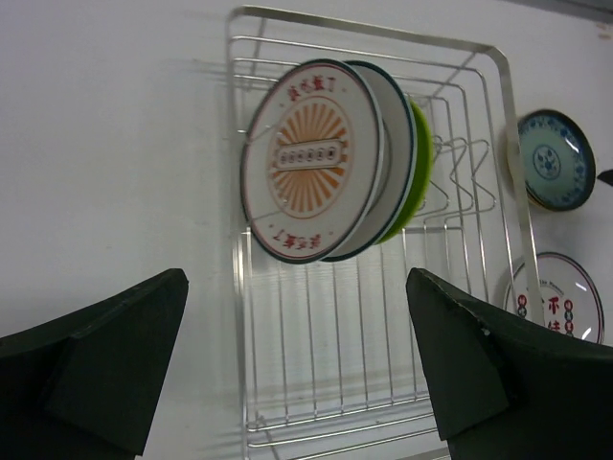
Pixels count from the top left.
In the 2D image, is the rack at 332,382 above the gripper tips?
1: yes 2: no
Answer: 2
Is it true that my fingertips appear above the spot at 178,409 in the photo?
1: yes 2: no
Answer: 1
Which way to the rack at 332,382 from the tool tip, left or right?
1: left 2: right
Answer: 2
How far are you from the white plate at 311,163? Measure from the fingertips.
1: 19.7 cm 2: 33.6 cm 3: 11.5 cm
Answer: 1
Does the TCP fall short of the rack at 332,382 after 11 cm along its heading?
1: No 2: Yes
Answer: 1
